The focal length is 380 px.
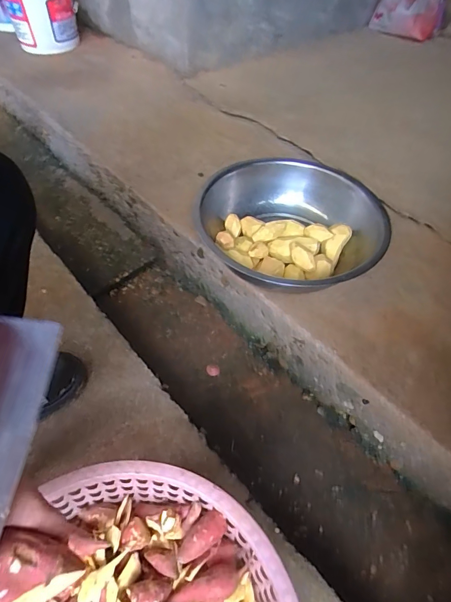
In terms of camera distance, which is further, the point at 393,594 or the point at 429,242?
the point at 429,242

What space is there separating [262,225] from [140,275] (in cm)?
34.6

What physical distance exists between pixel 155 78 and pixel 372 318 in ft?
3.936

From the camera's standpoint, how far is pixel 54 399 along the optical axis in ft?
1.925

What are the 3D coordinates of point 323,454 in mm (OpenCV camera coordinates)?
(184, 288, 716)

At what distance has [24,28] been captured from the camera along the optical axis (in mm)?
1350

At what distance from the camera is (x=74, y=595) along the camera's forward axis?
1.372ft

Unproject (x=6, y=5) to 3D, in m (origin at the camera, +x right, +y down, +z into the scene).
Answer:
(-0.782, -1.053, 1.362)

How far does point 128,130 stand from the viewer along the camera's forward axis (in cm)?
112.5

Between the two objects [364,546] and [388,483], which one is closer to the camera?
[364,546]

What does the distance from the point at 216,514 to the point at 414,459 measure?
0.386 m

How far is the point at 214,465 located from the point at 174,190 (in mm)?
652

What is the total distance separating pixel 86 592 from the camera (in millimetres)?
396

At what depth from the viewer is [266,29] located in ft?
4.742

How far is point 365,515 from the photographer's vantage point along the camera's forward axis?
2.128ft

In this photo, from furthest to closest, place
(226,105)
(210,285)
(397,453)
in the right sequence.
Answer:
(226,105)
(210,285)
(397,453)

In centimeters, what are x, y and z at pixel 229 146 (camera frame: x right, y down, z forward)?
(1.2, -43.5, 107.5)

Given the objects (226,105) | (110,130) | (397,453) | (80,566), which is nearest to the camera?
(80,566)

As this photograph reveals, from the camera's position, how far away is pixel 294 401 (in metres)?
0.781

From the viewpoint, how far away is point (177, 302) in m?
0.927

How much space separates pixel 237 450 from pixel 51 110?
1083 millimetres

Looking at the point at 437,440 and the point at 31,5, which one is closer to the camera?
the point at 437,440

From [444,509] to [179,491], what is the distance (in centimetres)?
49.3
